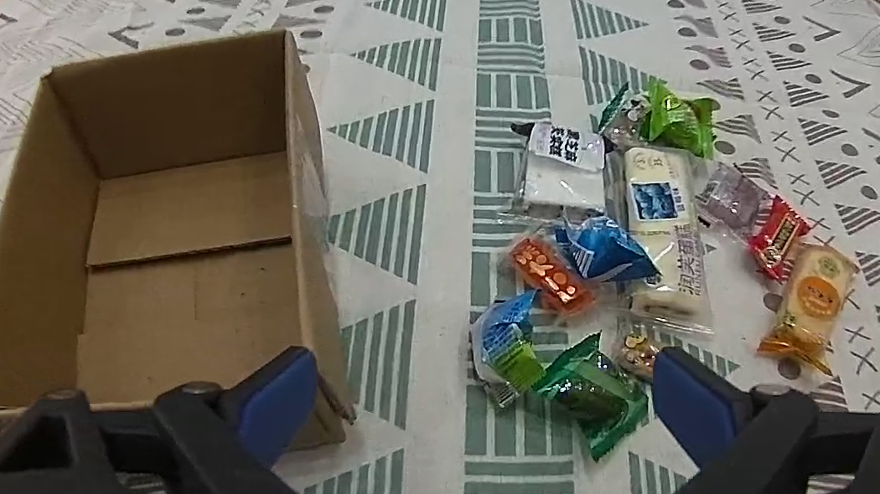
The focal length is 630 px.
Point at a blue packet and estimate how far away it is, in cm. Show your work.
Pixel: (606, 254)
Edges: (579, 272), (630, 234)
Size in pixels = sqrt((630 - 579)**2 + (272 - 234)**2) = 64 px
Physical size ~ 3.3 cm
Depth = focal length * physical size / size in pixels = 630 * 3.3 / 64 = 32.5 cm
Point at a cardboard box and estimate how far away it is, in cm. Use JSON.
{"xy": [158, 247], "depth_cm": 31.8}
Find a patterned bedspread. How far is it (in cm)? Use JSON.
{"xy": [442, 20], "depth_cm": 50.0}
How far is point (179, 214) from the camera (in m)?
0.331
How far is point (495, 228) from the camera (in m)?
0.363
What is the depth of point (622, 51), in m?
0.489
